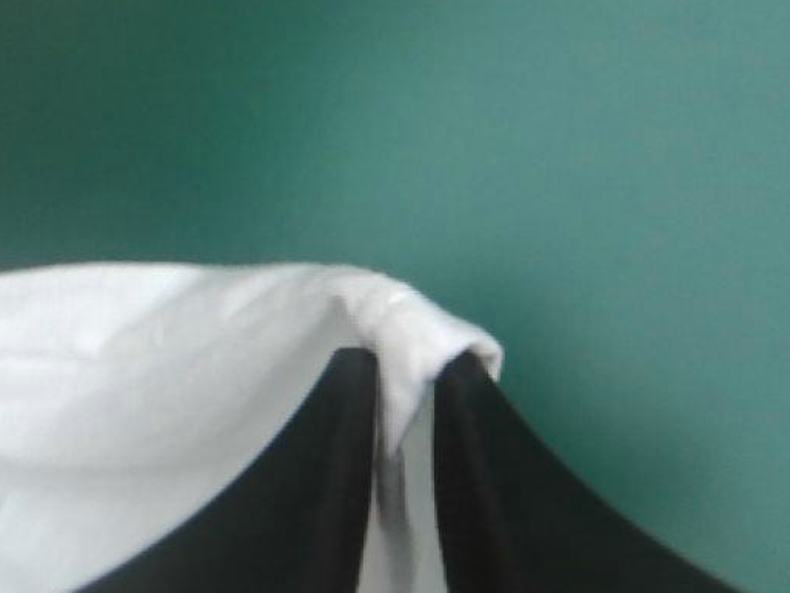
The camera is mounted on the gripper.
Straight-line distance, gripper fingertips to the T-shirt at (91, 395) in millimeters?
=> 83 mm
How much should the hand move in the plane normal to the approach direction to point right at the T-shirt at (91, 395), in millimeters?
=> left 68 mm, then down 26 mm
